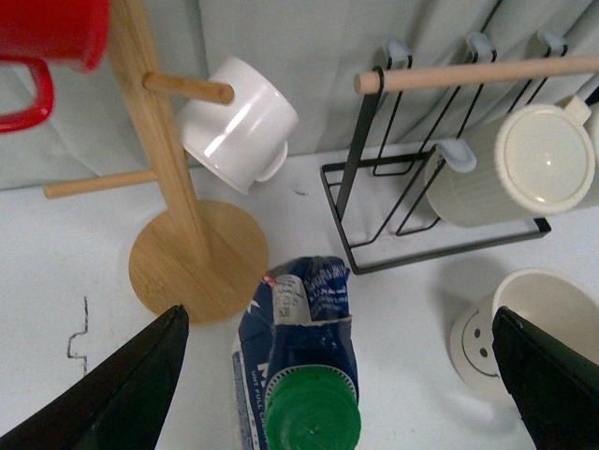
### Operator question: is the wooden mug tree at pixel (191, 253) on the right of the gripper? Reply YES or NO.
NO

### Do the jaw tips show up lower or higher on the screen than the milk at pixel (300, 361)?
The jaw tips are higher in the photo.

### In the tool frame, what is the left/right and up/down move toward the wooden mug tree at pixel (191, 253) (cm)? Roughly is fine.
Move 10 centimeters left and 11 centimeters down.

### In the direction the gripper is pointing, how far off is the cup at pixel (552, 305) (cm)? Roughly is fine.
Something like 15 centimeters.

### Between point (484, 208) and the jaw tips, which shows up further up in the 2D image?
Point (484, 208) is further up in the 2D image.

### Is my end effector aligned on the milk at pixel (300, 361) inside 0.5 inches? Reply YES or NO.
NO

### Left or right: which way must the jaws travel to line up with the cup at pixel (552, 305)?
Right for the cup at pixel (552, 305).

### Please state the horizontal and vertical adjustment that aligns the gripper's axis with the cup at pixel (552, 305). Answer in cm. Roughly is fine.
You'd move 20 centimeters right and 13 centimeters down.

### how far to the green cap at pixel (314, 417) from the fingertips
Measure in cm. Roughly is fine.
That's about 4 centimeters.

